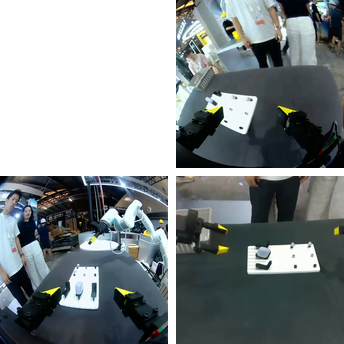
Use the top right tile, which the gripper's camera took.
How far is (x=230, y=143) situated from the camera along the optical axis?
199 mm

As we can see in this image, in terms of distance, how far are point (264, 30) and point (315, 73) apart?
63.4cm

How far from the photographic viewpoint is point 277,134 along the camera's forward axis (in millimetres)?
193

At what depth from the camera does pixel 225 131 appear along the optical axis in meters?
0.24

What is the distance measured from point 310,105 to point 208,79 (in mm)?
698

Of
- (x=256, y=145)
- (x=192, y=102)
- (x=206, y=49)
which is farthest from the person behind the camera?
(x=206, y=49)

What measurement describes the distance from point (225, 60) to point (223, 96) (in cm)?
154.3

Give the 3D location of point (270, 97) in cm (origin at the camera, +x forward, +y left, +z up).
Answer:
(28.8, -4.1, -5.4)

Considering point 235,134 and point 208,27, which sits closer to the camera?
point 235,134

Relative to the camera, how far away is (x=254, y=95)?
320 mm

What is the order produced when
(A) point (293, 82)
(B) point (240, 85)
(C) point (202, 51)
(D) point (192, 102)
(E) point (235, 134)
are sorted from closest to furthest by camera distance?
(E) point (235, 134) < (A) point (293, 82) < (B) point (240, 85) < (D) point (192, 102) < (C) point (202, 51)

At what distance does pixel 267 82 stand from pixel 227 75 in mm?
307

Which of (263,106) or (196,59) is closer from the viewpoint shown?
(263,106)

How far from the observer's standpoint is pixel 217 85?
1.505 feet

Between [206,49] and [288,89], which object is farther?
[206,49]

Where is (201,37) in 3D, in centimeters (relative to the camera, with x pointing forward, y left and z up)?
(312.0, 390.2, 316.1)

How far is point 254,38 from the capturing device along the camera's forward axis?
67.9 centimetres

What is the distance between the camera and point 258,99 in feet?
0.98

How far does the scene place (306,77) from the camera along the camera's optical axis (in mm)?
286

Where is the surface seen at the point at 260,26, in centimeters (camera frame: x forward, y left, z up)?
(57.5, -2.3, 57.2)

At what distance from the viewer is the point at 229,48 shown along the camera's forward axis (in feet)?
3.73

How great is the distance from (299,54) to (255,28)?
530 millimetres

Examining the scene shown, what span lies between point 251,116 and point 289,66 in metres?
0.30
